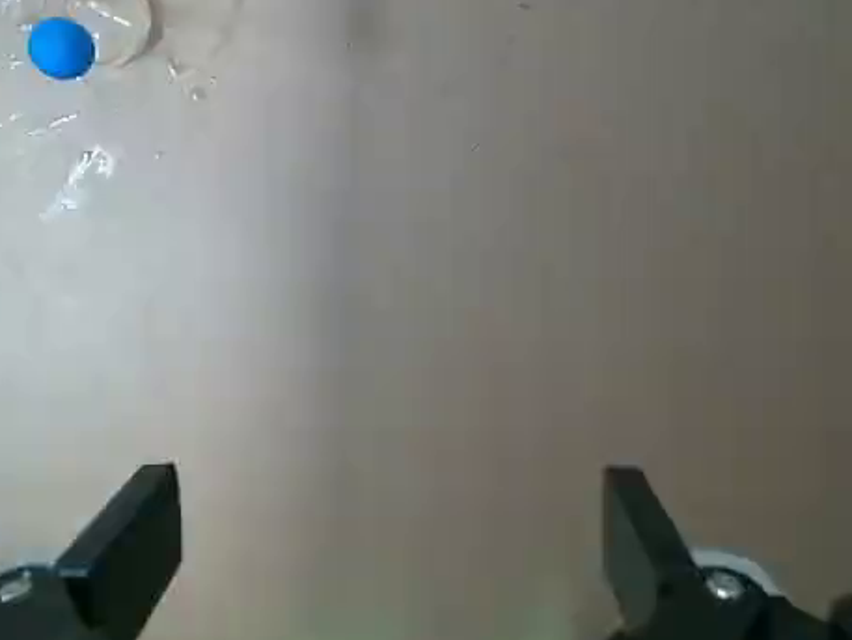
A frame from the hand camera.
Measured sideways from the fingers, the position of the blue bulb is 20.4 centimetres left.
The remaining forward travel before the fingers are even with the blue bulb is 26.1 centimetres.
